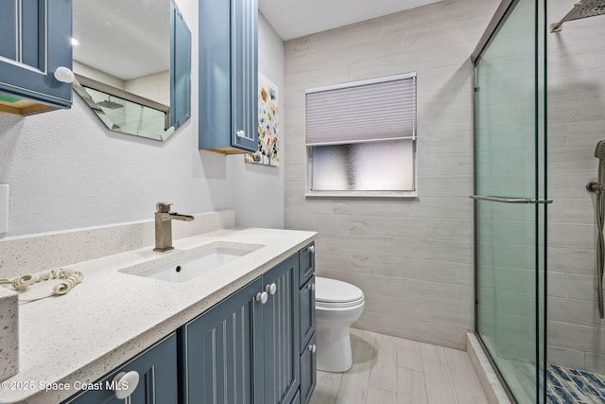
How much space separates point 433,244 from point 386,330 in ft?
2.52

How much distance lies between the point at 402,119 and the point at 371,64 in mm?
515

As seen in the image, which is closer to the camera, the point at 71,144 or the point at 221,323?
the point at 221,323

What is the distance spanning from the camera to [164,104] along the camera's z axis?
1.24 m

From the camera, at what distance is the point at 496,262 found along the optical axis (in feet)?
5.01

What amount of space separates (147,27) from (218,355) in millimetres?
1309

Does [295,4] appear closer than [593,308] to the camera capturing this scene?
No

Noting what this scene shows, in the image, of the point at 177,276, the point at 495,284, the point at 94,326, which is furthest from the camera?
the point at 495,284

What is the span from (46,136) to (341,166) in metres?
1.86

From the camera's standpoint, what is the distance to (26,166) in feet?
2.59

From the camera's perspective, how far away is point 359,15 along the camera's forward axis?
81.6 inches

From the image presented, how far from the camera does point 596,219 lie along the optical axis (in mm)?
1582

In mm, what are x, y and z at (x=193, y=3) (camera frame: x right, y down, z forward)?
(-568, -1032, 1404)

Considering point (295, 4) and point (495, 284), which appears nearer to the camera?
point (495, 284)

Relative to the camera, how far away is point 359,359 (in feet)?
6.02

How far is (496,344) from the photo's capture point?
153 cm

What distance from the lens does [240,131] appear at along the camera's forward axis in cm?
141

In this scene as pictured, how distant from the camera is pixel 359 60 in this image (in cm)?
216

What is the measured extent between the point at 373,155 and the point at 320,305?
1258 millimetres

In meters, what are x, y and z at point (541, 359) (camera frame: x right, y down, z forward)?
(0.98, 0.64, 1.11)

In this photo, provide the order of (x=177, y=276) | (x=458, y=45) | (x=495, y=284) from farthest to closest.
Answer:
(x=458, y=45)
(x=495, y=284)
(x=177, y=276)

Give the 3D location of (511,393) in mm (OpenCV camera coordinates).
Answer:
(1037, 946, 1338)

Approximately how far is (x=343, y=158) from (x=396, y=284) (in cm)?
110
